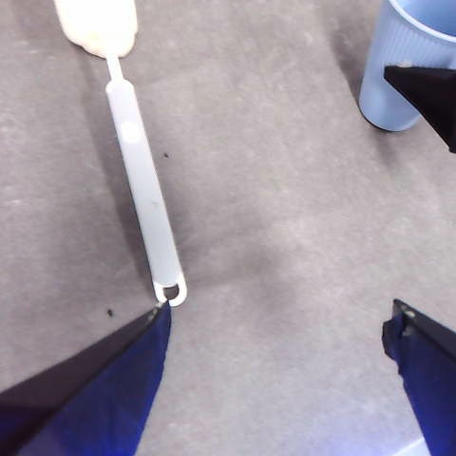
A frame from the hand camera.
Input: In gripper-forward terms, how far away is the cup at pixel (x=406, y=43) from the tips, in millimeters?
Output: It's 212 millimeters.
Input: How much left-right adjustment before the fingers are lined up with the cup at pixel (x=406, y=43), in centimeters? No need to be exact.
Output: Just about 9 centimeters right.
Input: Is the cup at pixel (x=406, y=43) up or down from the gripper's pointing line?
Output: It's up.
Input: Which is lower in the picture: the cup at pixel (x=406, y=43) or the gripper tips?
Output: In the picture, the gripper tips appear lower than the cup at pixel (x=406, y=43).
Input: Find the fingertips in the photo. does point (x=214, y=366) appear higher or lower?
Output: In the photo, point (x=214, y=366) appears lower than the fingertips.
